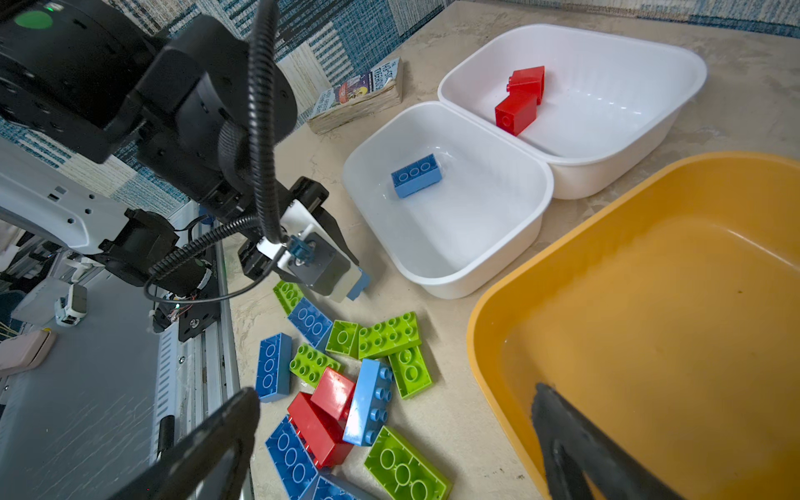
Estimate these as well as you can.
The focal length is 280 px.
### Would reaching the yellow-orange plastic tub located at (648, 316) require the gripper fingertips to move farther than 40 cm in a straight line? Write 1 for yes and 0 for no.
0

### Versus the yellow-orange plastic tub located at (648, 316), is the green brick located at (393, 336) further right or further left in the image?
left

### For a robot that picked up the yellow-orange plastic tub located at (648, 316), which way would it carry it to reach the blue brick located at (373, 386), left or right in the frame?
left

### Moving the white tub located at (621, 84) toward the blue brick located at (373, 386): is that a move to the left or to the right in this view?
left

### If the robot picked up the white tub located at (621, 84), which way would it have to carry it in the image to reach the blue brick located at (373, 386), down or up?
down

